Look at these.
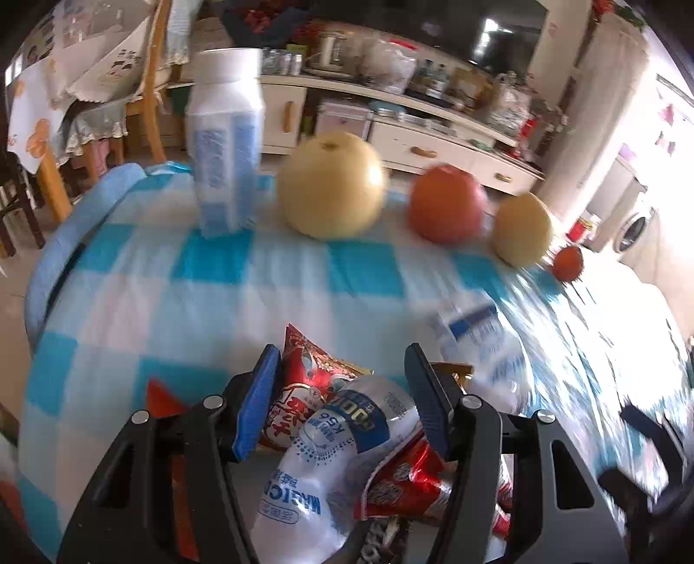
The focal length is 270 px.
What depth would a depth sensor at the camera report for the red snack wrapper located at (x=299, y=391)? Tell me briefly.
4.0 inches.
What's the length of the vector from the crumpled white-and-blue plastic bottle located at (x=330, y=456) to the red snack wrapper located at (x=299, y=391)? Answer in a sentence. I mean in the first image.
It's about 1.2 inches.
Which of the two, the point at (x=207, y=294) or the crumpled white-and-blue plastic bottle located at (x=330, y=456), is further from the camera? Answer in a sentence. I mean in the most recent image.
The farther one is the point at (x=207, y=294).
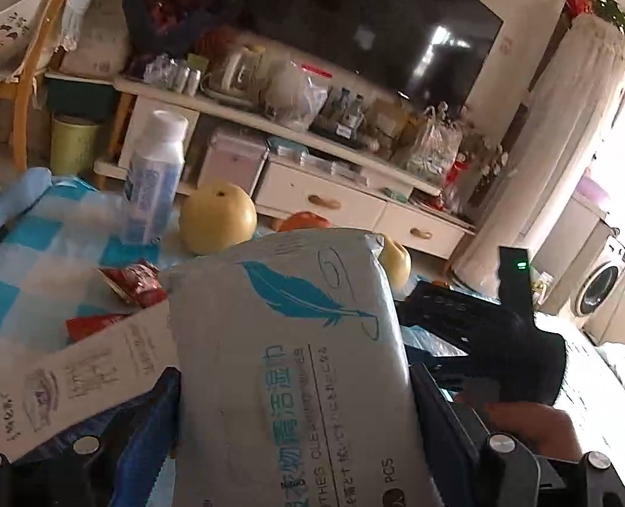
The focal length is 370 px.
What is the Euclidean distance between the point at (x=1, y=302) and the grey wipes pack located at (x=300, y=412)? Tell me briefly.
About 10.2 inches apart.
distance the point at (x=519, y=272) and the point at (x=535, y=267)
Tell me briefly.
Best guess: 94.0 inches.
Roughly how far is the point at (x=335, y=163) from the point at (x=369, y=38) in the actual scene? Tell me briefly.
Around 24.1 inches.
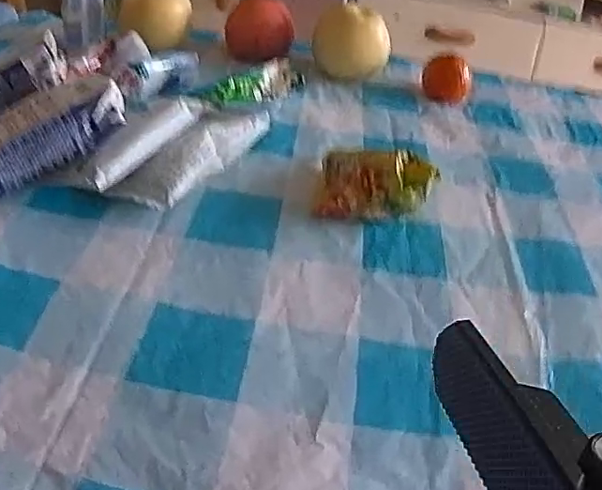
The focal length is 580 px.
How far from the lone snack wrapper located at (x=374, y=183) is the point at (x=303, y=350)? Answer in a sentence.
That's roughly 5.3 inches.
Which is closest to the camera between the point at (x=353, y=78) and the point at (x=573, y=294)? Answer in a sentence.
It's the point at (x=573, y=294).
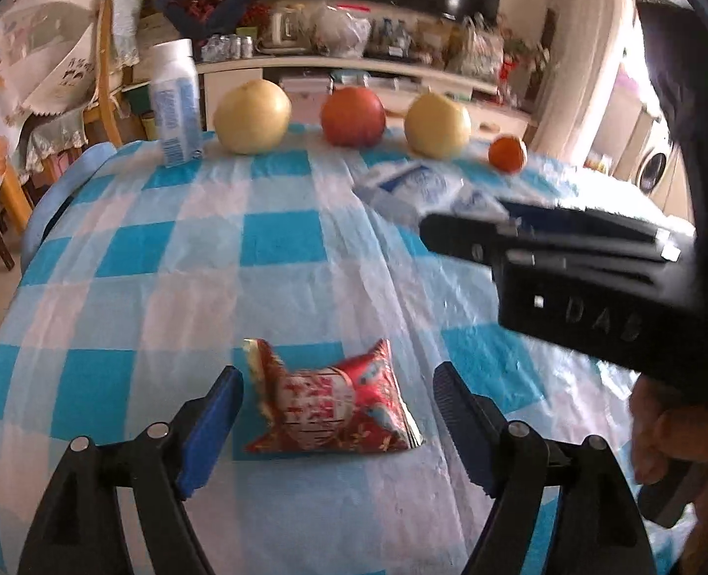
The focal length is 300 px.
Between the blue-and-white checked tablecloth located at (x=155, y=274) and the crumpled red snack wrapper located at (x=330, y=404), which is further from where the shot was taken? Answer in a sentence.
The blue-and-white checked tablecloth, it's more distant.
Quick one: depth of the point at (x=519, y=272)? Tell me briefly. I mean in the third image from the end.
Looks like 9.8 inches.
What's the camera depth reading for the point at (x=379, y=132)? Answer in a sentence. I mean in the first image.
I'd estimate 40.7 inches.
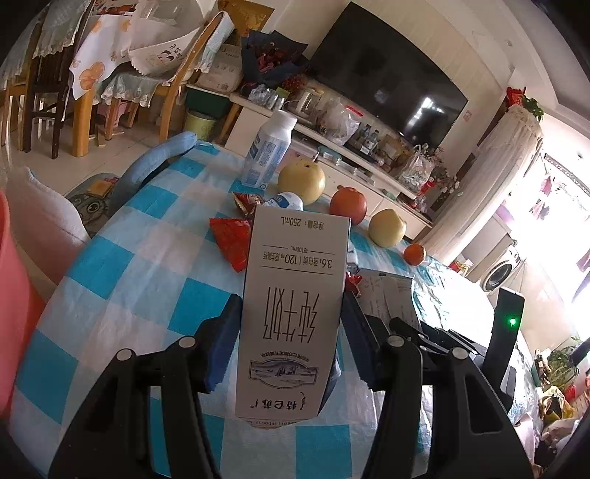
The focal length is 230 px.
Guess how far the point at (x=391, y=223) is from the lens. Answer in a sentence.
I'd estimate 16.6 inches.
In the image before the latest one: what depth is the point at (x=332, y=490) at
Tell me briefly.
Roughly 4.1 inches from the viewpoint.
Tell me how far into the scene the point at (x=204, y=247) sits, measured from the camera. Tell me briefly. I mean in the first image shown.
Estimated at 6.9 inches.
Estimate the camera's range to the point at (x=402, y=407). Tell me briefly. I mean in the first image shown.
3.7 inches, roughly.
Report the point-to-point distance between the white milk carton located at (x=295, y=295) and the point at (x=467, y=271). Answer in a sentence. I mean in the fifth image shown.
It's about 100.4 inches.
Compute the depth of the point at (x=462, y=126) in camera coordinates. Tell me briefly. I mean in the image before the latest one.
Roughly 11.3 inches.
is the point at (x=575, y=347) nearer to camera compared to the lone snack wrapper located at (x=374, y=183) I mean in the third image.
Yes.
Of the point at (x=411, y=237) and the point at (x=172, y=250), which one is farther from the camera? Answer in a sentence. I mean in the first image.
The point at (x=411, y=237) is more distant.
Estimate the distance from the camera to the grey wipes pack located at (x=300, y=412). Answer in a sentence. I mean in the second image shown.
The grey wipes pack located at (x=300, y=412) sits about 3.7 inches away.
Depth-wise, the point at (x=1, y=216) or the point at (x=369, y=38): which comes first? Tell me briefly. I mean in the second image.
Closer: the point at (x=1, y=216)
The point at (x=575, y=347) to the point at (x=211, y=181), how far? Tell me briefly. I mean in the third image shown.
approx 10.8 inches
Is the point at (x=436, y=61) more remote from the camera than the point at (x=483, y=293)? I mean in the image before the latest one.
Yes.
